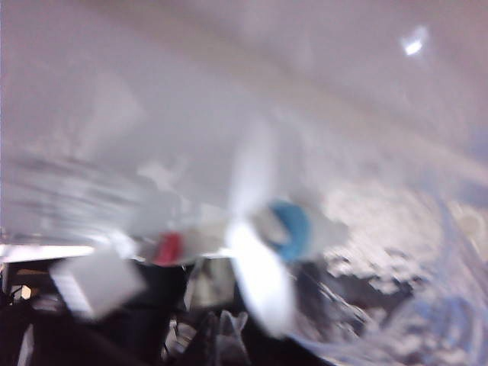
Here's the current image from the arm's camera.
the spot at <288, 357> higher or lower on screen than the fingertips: Lower
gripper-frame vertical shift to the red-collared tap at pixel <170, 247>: 6.3 cm down
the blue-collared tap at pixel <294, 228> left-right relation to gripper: Right
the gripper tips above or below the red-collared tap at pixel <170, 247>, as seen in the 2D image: Below
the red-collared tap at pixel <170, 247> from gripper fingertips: 12.2 cm
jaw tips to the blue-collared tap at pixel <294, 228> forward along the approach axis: 4.6 cm
